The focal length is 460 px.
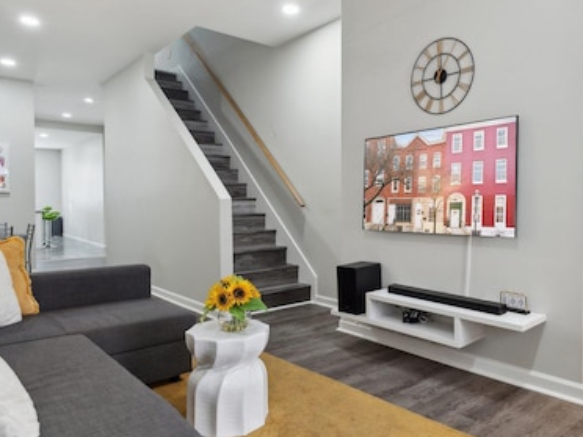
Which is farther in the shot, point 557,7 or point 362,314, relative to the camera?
point 362,314

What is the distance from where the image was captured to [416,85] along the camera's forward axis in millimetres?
3267

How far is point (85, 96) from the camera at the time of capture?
7.90 meters

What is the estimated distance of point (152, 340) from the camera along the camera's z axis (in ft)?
9.46

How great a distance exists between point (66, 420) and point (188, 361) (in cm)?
147

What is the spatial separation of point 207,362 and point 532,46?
2.50 m

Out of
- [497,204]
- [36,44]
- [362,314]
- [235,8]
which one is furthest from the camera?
[36,44]

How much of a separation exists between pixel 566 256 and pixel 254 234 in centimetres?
358

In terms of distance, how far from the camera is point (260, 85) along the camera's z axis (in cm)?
579

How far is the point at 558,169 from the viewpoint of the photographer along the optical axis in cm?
246

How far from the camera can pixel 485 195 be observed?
9.10ft

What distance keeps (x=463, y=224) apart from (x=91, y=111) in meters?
8.22

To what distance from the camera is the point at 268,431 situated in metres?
2.25

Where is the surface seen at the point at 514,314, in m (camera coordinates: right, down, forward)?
(1.33, 0.57, 2.59)

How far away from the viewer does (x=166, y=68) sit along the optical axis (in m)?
8.09

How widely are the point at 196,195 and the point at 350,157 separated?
1758mm

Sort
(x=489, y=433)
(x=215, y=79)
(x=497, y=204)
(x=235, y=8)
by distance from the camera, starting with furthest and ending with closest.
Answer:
(x=215, y=79)
(x=235, y=8)
(x=497, y=204)
(x=489, y=433)

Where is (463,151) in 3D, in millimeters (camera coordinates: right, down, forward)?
(1129, -440, 2899)

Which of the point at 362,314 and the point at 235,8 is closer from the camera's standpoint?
the point at 362,314

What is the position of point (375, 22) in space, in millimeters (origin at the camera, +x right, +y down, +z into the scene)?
(674, -1543, 3571)

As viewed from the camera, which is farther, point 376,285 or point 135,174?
point 135,174

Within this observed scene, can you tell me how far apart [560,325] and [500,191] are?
0.84 m

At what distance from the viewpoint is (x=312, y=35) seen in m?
4.96
